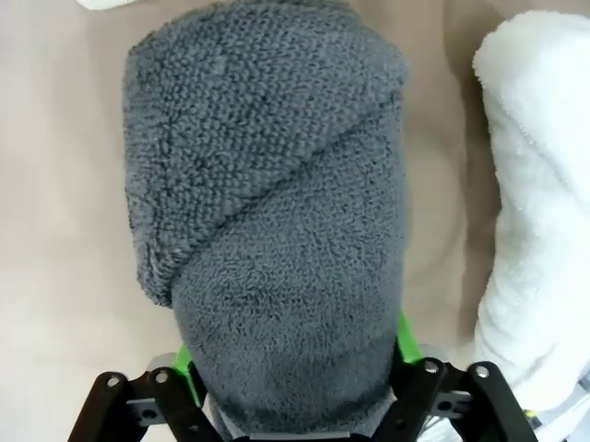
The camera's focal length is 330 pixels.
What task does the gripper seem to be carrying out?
picking up or placing a rolled towel
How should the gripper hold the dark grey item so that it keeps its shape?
grip gently but firmly so it doesn't unroll
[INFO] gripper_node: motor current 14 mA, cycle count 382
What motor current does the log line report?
14 mA
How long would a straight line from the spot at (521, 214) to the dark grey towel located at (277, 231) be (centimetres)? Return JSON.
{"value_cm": 10.9}
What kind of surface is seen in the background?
a plain beige surface
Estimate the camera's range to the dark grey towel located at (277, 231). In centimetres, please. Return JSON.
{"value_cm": 7.8}
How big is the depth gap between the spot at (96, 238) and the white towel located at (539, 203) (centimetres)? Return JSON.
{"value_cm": 3.0}
